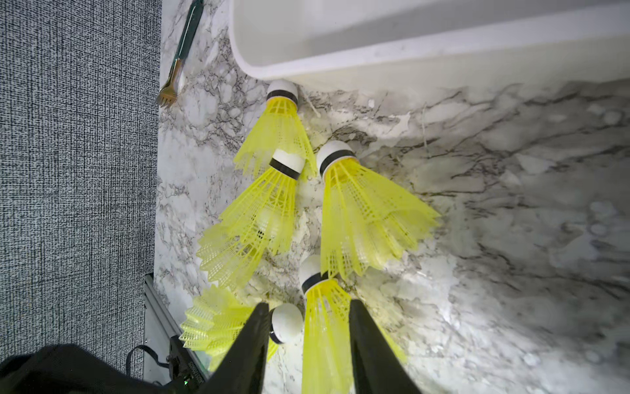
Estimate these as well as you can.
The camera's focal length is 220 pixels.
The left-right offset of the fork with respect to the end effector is 25.1 cm to the left.
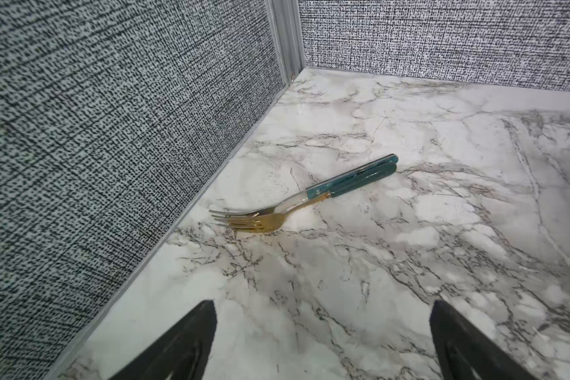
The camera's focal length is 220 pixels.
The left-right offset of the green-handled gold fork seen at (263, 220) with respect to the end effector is 5.1 cm to the left.
